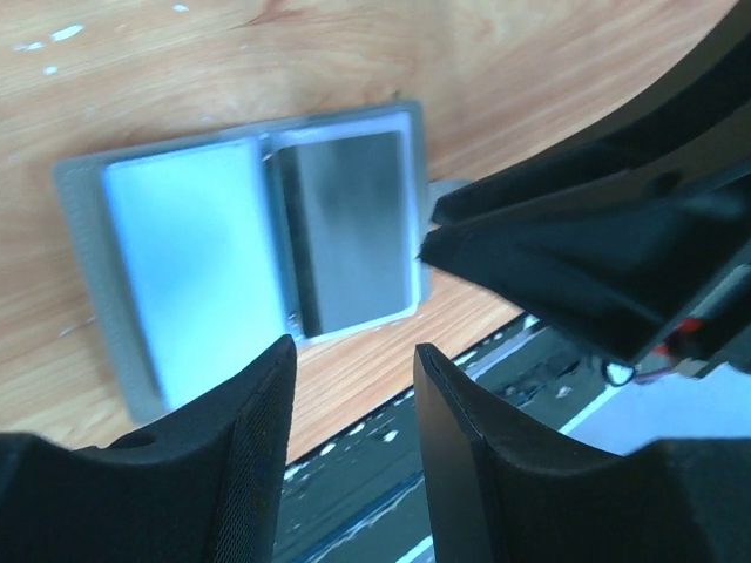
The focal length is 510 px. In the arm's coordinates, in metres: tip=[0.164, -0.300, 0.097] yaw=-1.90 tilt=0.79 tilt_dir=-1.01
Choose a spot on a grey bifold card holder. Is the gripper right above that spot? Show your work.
Grey bifold card holder: at (250, 225)
Going straight down, the gripper lands at: (258, 285)
Offset right in the image ≈ -0.003 m
Offset up in the image ≈ 0.025 m
Image right, in the arm's axes = (cos(yaw), sin(yaw)) = (cos(-1.90), sin(-1.90)) = (-0.323, -0.946)
Image up, in the arm's axes = (-sin(yaw), cos(yaw)) = (0.946, -0.323)
Move = offset right × image right + offset up × image up = -0.003 × (-0.323, -0.946) + 0.025 × (0.946, -0.323) = (0.025, -0.005) m
Target = tip + move = (0.164, -0.300) + (0.025, -0.005) = (0.189, -0.305) m
Distance to move = √(0.025² + (-0.005)²) = 0.025 m
Lined up (within 0.02 m)? 0.025 ≥ 0.02, so no
